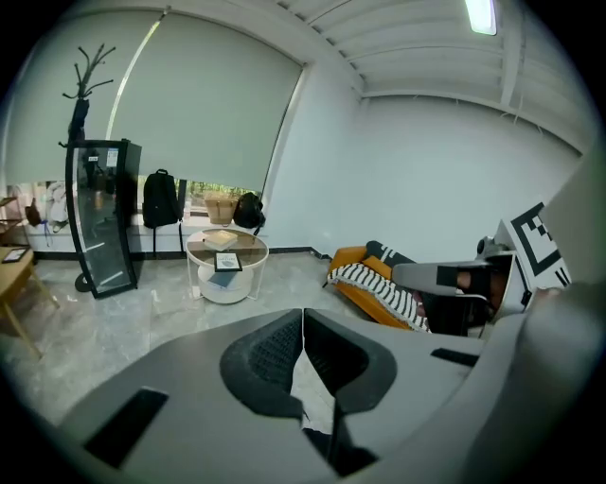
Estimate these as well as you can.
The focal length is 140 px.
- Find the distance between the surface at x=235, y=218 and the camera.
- 5.1 feet
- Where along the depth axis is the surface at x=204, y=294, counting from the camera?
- 3.1 feet
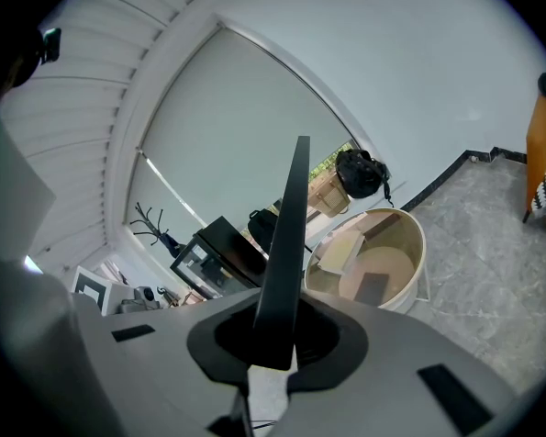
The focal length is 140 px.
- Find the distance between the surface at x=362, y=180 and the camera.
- 2.8 feet
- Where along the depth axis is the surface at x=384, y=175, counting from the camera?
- 2.8 feet
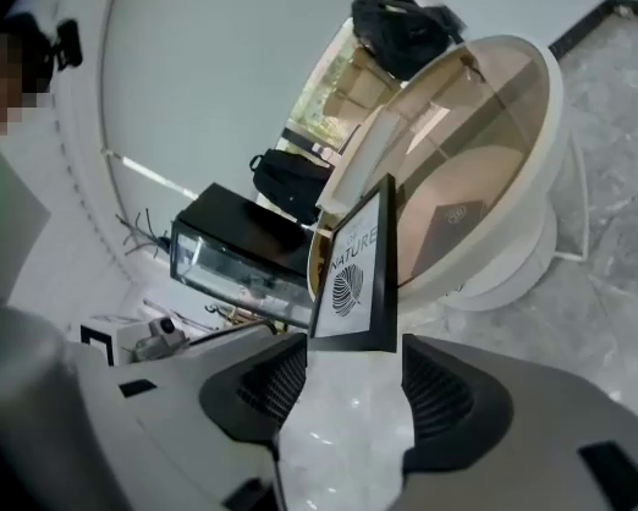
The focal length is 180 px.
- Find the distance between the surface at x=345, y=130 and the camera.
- 3.3 feet
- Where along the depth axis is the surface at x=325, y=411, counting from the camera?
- 3.0 feet
